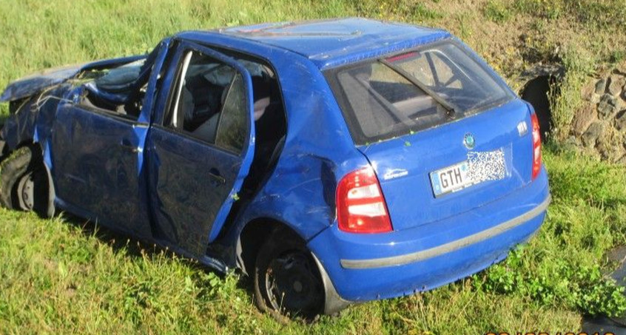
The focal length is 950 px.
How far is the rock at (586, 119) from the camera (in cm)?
925.8
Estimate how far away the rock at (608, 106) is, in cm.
932.0
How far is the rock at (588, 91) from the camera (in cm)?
948.4
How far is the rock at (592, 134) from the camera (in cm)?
909.4
